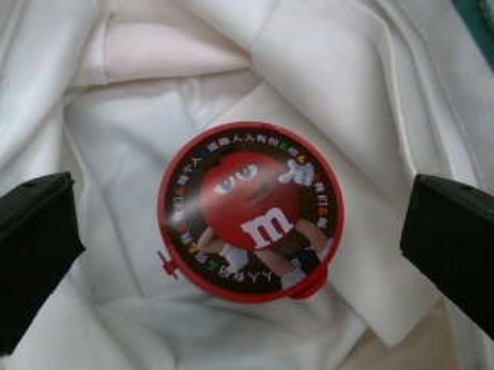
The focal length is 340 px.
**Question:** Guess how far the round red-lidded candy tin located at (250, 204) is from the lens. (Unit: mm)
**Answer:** 114 mm

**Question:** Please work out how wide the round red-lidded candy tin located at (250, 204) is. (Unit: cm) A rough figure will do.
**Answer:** 6 cm

